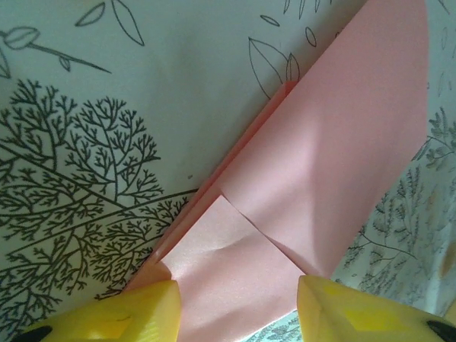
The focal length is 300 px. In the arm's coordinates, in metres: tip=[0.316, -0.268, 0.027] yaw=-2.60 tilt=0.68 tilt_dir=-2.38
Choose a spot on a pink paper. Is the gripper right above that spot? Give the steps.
Pink paper: at (307, 180)
Spot straight below the gripper: (219, 277)
Error right in the image ≈ 0.041 m
Error up in the image ≈ 0.027 m
Image right, in the arm's axes = (cos(yaw), sin(yaw)) = (cos(-2.60), sin(-2.60)) = (-0.857, -0.516)
Image up, in the arm's axes = (-sin(yaw), cos(yaw)) = (0.516, -0.857)
Move = error right · image right + error up · image up = 0.041 · (-0.857, -0.516) + 0.027 · (0.516, -0.857) = (-0.021, -0.044) m
Target = tip + move = (0.316, -0.268) + (-0.021, -0.044) = (0.295, -0.312) m
Distance to move = √((-0.021)² + (-0.044)²) = 0.049 m
Lined up (within 0.02 m)? 0.049 ≥ 0.02, so no
